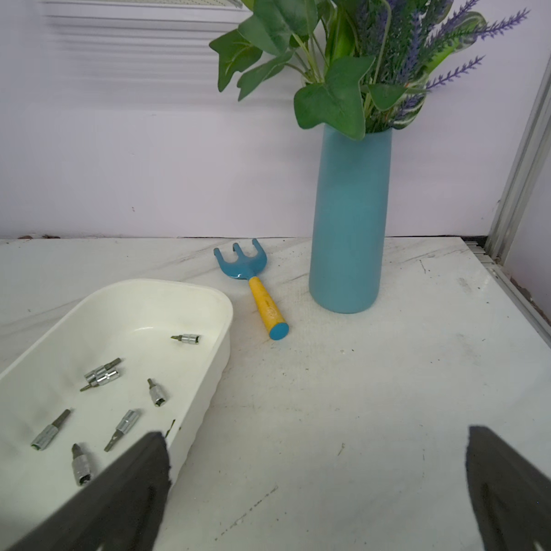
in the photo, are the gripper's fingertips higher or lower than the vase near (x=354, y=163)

Lower

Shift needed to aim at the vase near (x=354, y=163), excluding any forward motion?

Right by 3.8 cm / up by 3.8 cm

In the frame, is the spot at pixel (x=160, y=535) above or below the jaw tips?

Below

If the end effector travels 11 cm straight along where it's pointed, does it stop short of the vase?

Yes

